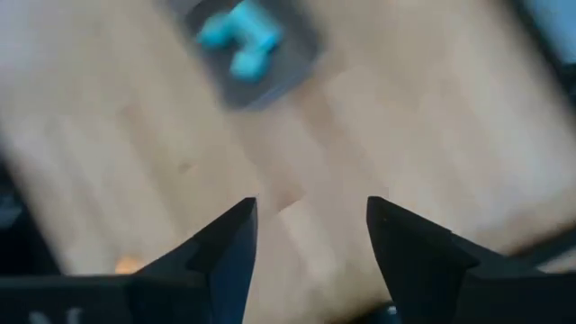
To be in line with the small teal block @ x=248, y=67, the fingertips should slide 0.06 meters to the left.
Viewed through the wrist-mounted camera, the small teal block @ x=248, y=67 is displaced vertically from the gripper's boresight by 0.04 meters up.
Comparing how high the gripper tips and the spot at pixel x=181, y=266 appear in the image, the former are higher.
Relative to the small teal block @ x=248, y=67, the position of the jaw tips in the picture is lower.
